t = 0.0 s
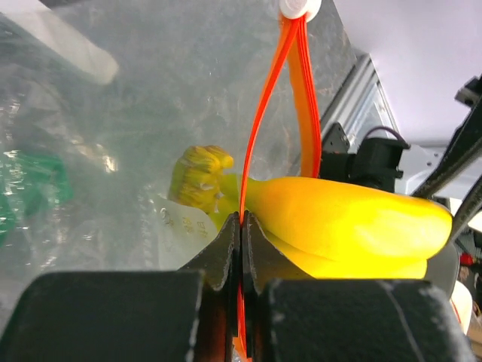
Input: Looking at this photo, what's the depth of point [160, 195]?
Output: 34.8 centimeters
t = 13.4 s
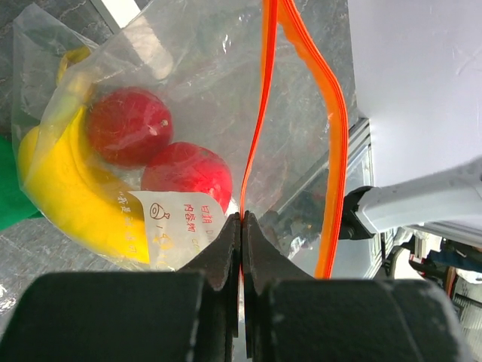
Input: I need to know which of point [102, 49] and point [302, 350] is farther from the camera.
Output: Point [102, 49]
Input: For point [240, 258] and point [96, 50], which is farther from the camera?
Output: Point [96, 50]
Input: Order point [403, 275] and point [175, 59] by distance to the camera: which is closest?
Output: Point [175, 59]
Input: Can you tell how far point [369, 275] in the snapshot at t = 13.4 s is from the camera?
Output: 98.7 centimeters
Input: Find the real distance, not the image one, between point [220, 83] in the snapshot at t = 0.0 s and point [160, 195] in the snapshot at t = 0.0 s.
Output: 16.8 centimeters
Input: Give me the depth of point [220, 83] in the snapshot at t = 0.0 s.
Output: 39.6 centimeters
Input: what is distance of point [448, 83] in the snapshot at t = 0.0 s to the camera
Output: 62.4 centimeters
